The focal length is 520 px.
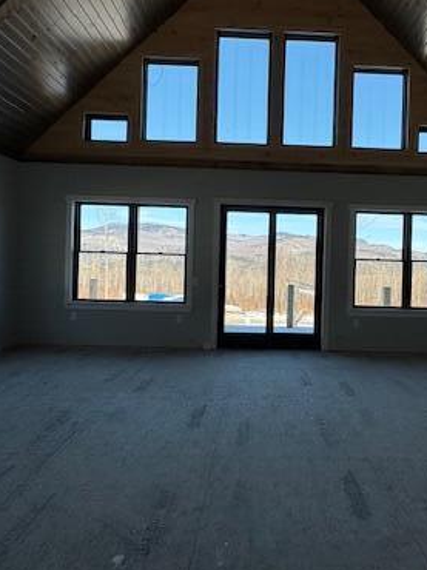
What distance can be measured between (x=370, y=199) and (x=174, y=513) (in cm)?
603

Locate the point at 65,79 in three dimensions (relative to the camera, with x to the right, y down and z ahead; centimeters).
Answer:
(-196, -275, 700)

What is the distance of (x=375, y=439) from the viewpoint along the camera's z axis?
167 inches

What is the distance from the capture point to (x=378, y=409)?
5093 millimetres

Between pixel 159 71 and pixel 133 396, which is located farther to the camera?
pixel 159 71

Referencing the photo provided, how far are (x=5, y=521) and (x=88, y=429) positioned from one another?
4.90 ft

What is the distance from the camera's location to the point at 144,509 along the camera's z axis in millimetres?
3208

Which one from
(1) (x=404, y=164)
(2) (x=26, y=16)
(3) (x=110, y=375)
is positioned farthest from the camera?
(1) (x=404, y=164)

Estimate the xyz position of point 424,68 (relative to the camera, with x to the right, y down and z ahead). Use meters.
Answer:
(3.16, -3.25, 7.34)

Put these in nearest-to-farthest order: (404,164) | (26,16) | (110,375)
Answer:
1. (26,16)
2. (110,375)
3. (404,164)

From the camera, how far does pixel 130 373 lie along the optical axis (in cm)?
651

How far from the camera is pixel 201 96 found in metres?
7.73

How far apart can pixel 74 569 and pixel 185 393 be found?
3.04 metres

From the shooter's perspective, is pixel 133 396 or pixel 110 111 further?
pixel 110 111

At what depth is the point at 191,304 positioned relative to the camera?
8.10 metres

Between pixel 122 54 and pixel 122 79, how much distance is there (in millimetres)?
352

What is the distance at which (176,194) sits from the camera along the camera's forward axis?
801cm

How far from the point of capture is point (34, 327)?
27.3 ft

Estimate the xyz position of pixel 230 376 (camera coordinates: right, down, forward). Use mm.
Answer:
(222, 1108, 6391)

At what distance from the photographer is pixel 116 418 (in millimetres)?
4856

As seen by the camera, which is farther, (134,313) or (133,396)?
(134,313)

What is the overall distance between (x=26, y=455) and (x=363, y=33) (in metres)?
7.09

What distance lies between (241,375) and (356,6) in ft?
18.6
